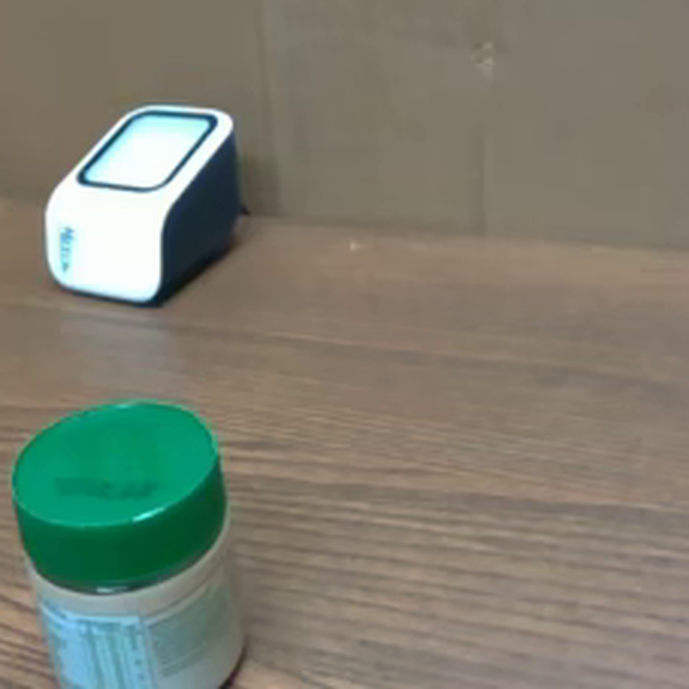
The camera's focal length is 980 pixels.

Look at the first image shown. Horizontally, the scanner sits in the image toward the left.
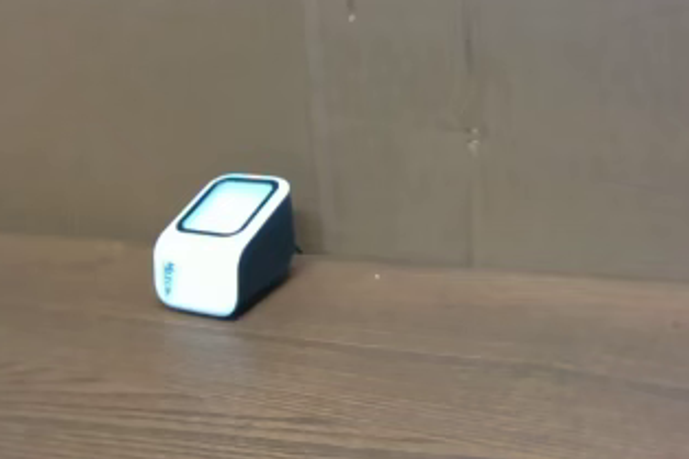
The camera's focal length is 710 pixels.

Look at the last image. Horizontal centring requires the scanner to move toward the right.
